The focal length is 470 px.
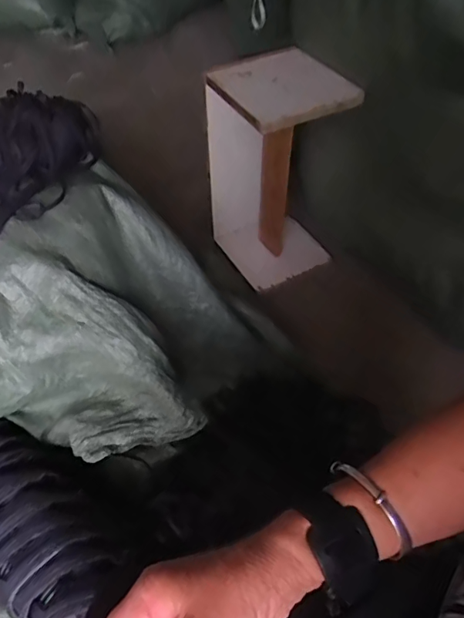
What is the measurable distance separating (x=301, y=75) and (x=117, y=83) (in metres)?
1.295

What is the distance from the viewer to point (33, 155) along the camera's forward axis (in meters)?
0.698

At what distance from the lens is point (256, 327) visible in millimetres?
930

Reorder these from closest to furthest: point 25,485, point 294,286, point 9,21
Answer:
point 25,485
point 294,286
point 9,21

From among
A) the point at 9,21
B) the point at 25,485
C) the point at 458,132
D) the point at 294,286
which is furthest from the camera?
the point at 9,21

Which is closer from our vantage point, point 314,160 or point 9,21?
point 314,160

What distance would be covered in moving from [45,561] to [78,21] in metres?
2.123

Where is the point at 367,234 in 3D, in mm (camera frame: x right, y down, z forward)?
(355, -195, 1241)

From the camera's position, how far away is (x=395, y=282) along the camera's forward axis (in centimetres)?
100.8

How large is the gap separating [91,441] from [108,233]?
31.6cm

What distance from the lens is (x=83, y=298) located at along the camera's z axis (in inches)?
25.35

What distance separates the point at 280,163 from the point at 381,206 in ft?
0.905

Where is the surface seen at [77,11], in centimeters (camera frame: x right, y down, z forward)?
(-63.5, -122.4, 194.4)

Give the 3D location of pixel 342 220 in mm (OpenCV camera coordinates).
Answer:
(295, -235, 1260)

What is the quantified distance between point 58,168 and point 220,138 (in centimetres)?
34.8

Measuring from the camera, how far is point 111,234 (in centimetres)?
75.0

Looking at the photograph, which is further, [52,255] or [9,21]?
[9,21]

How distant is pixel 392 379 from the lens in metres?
1.046

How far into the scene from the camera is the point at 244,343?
894 mm

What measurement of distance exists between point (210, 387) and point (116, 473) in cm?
23.8

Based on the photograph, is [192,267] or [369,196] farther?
[369,196]

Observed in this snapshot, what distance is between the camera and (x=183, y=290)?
0.846m

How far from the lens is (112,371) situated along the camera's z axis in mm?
652
